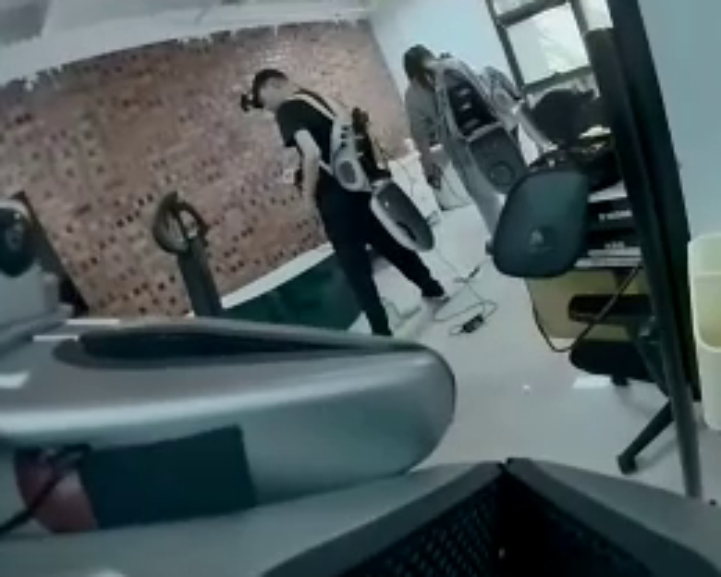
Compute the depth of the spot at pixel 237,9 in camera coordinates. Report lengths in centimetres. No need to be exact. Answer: 358 cm
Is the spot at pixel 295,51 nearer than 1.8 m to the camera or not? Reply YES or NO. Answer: NO
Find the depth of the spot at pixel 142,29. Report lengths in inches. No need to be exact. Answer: 125 in
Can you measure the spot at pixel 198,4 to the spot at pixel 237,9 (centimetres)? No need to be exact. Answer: 41 cm
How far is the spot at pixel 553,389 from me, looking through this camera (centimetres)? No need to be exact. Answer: 148 cm
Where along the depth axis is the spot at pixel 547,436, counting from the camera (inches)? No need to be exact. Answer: 52 in
